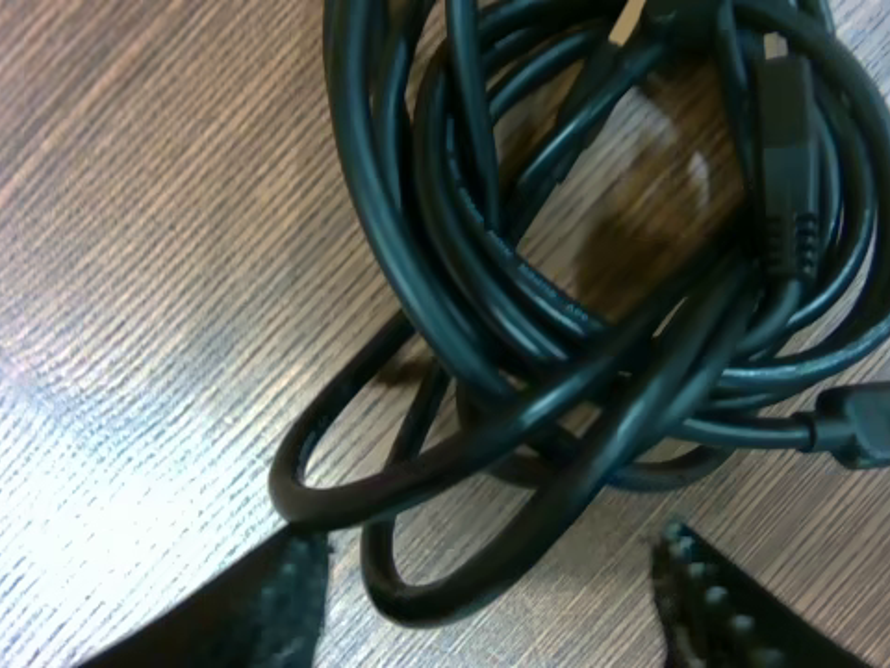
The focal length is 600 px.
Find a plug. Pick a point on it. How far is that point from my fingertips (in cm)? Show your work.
Where the fingertips would meet: at (494, 548), depth: about 9.5 cm
Plug: at (879, 425), depth: about 9.9 cm
Forward = object depth - fingertip depth = 9.9 - 9.5 = 0.4 cm
Right of the fingertips: about 6.4 cm
Down from the fingertips: about -1.9 cm
Distance = sqrt(forward^2 + right^2 + down^2) = sqrt(0.4^2 + 6.4^2 + (-1.9)^2) = 6.7 cm
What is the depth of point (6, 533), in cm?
12.9
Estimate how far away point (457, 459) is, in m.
0.082
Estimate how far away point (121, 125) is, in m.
0.127
